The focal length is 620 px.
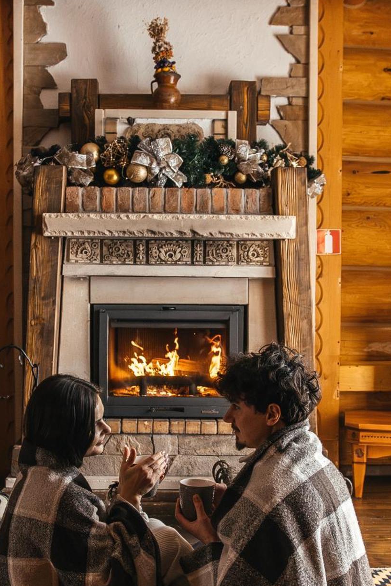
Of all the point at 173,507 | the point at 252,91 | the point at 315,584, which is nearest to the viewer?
the point at 315,584

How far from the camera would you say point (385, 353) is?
3.95 metres

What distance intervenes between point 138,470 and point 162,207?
6.67 feet

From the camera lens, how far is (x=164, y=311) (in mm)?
3366

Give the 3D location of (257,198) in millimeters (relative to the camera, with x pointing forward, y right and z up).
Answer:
(3445, 333, 507)

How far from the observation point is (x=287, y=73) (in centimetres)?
383

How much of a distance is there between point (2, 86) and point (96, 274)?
4.37ft

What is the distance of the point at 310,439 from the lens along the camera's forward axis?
1.43m

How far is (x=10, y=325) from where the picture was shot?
12.1 ft

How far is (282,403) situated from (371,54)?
126 inches

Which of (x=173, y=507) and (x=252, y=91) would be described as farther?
(x=252, y=91)

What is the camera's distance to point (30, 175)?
11.3ft

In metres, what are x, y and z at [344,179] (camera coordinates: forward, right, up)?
(3.95, 0.92, 0.70)

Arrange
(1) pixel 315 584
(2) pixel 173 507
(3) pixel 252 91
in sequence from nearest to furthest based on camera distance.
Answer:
(1) pixel 315 584 < (2) pixel 173 507 < (3) pixel 252 91

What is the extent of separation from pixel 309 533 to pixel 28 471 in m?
0.67

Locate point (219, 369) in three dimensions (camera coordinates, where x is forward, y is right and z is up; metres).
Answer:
(3.38, 0.13, -0.42)

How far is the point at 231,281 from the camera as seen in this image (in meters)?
3.42

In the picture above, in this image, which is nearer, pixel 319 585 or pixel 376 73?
pixel 319 585

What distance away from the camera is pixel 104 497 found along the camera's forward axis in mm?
3147

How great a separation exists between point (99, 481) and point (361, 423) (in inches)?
56.4

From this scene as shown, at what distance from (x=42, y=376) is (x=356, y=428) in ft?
5.64

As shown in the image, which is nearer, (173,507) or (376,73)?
(173,507)

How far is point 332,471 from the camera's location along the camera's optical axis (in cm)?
142
